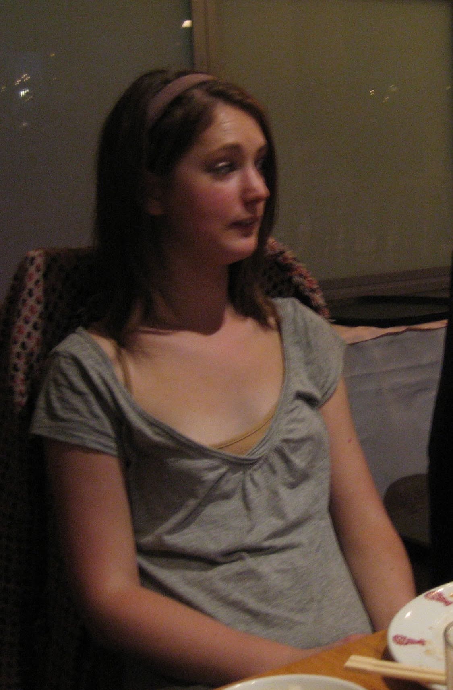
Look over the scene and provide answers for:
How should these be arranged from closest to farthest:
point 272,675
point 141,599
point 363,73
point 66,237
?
1. point 272,675
2. point 141,599
3. point 66,237
4. point 363,73

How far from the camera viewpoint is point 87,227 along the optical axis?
2154 mm

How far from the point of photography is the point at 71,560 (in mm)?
963

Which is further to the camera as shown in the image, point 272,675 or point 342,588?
point 342,588

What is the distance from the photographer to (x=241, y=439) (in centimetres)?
103

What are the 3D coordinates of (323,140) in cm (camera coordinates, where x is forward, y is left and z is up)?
(270, -33, 71)

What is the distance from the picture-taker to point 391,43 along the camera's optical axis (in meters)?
2.83

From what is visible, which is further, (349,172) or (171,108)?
(349,172)

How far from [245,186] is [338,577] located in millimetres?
547

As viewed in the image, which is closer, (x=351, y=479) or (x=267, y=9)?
(x=351, y=479)

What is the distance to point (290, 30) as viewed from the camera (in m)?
2.58

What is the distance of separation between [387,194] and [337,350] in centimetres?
183

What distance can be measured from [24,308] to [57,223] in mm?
1084

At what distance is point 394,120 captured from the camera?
113 inches

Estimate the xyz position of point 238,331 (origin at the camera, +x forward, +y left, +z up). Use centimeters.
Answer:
(119, -2, 2)

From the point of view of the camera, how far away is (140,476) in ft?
3.34

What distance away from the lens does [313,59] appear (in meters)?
2.64

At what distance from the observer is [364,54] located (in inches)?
109

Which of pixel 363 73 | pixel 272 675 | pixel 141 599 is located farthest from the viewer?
pixel 363 73

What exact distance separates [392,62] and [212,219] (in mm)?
2075

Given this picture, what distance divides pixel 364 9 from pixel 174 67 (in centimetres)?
185

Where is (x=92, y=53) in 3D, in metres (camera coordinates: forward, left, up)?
(2.14, 0.37, 0.80)

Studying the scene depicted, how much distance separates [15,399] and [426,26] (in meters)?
2.46
